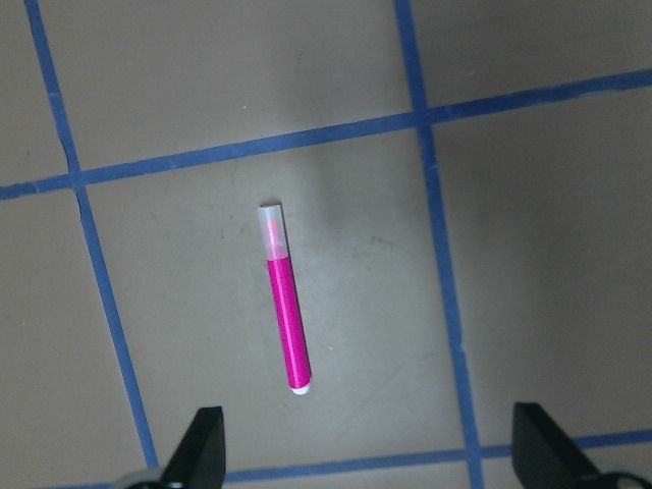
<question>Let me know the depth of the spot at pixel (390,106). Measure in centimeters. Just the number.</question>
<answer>29.9</answer>
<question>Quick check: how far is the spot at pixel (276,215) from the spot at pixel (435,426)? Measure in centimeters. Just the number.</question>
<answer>18.8</answer>
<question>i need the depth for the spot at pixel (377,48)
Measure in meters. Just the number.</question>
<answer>0.294</answer>
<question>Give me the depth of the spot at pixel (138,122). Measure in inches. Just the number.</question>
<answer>12.4</answer>
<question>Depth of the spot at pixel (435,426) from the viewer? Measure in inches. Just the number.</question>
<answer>13.3</answer>
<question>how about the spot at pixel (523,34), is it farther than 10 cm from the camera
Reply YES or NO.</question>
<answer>YES</answer>
